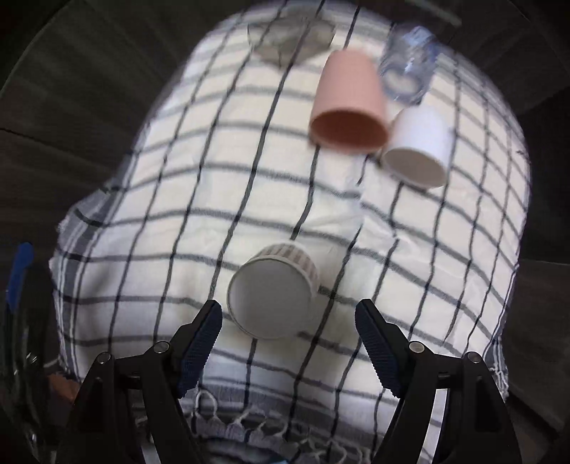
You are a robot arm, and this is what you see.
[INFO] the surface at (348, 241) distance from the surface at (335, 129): 4.6 inches
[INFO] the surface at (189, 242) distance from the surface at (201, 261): 1.0 inches
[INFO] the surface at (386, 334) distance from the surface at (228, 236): 7.3 inches
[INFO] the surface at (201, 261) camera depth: 9.0 inches
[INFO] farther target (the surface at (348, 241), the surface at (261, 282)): the surface at (348, 241)
